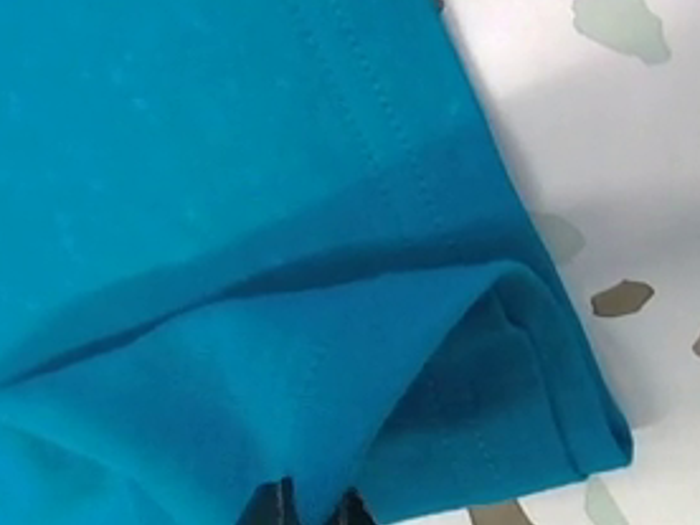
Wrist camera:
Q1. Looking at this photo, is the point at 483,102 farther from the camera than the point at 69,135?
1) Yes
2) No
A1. 2

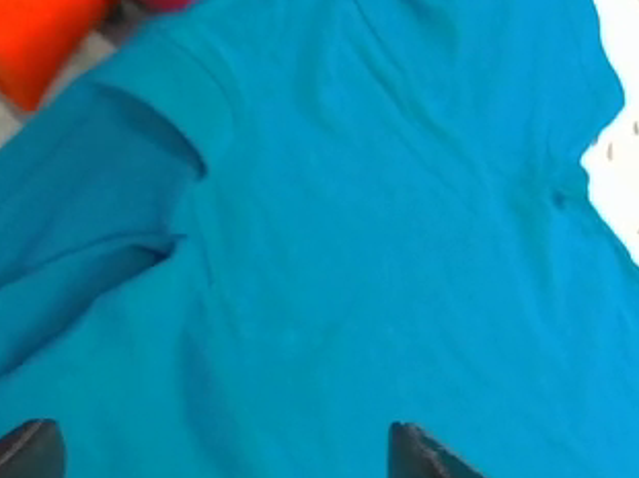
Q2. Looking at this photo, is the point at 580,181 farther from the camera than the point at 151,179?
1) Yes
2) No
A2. 1

